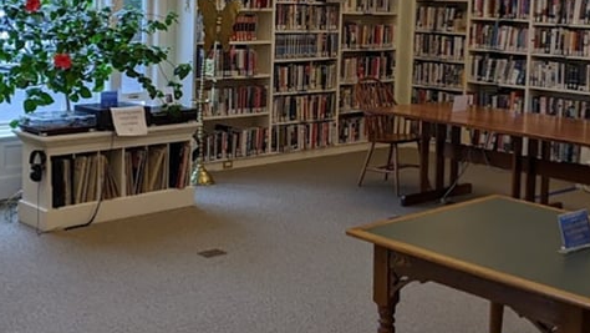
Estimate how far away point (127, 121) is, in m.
5.953
